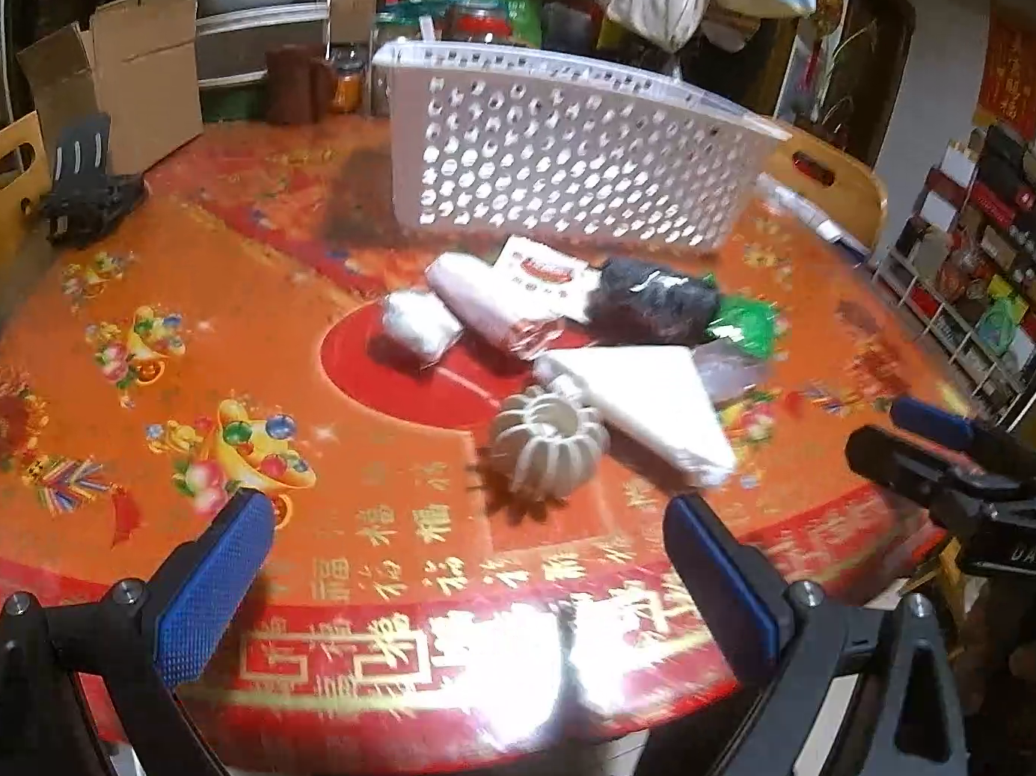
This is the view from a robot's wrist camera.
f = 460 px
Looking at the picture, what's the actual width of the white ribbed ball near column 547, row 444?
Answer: I'd put it at 4.1 centimeters.
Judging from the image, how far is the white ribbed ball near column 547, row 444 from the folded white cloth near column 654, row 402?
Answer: That's roughly 6.3 centimeters.
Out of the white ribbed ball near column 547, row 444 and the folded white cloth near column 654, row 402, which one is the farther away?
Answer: My answer is the folded white cloth.
